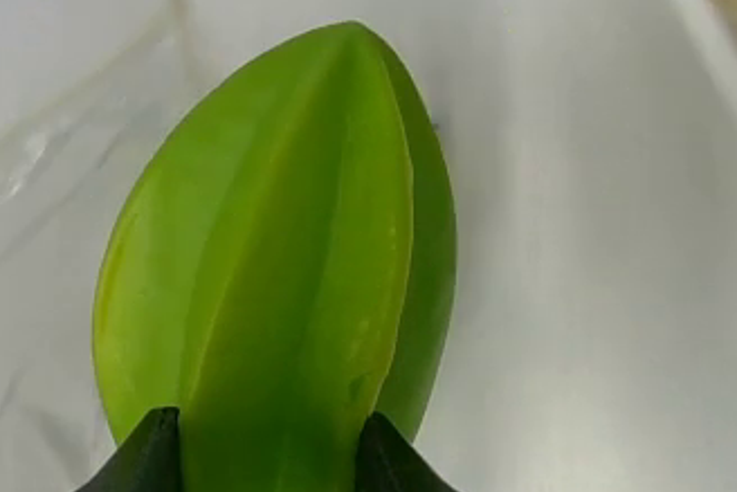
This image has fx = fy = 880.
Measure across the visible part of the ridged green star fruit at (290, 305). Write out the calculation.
Physical span ≈ 6.1 cm
Endpoints: (105, 259), (440, 343)
Span in the image = sqrt((440 - 105)^2 + (343 - 259)^2) = 345 px
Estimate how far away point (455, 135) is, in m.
0.416
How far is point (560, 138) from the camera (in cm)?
38.5
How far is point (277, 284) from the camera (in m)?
0.130
